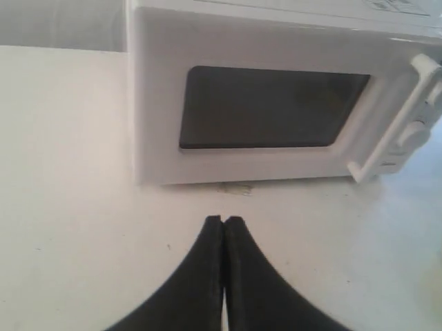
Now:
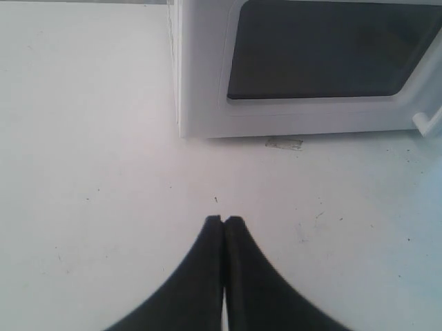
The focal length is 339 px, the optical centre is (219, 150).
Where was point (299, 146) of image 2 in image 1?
[249, 192]
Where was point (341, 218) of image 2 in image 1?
[286, 261]
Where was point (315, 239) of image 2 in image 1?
hidden
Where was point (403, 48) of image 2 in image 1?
[333, 107]
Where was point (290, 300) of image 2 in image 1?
on the gripper
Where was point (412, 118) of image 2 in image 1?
[347, 166]
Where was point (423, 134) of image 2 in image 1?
[357, 180]
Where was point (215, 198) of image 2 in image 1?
[168, 245]
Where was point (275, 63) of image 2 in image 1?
[223, 117]
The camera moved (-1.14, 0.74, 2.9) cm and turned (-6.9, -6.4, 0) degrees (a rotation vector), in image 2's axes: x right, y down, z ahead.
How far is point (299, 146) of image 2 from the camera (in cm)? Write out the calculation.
In image 1: (249, 192)
Lens distortion: small
With the camera's turn undone = (249, 192) rotated by (6.9, 6.4, 0) degrees = (287, 151)
Disparity in x = 287 − 299 = -12 px
Pixels from centre = 287 − 219 = 68 px
Depth = (focal length × move right − pixels from centre × move ahead) / disparity = (339 × (-1.14) − 68 × 2.9) / (-12) = (-386.46 − 197.2) / (-12) = -583.66 / (-12) = 48.6 cm
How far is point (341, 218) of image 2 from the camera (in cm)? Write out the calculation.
In image 1: (286, 261)
Lens distortion: small
With the camera's turn undone = (286, 261) rotated by (6.9, 6.4, 0) degrees = (324, 220)
Disparity in x = 324 − 341 = -17 px
Pixels from centre = 324 − 219 = 105 px
Depth = (focal length × move right − pixels from centre × move ahead) / disparity = (339 × (-1.14) − 105 × 2.9) / (-17) = (-386.46 − 304.5) / (-17) = -690.96 / (-17) = 40.6 cm
